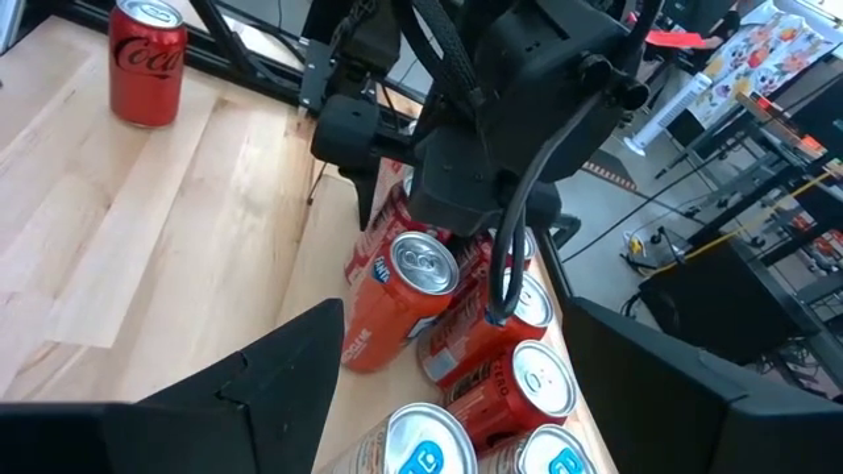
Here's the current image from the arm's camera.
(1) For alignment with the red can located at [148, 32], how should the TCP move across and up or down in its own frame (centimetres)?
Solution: 26.6 centimetres left / 10.0 centimetres up.
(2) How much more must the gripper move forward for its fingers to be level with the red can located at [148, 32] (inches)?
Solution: 13.6 inches.
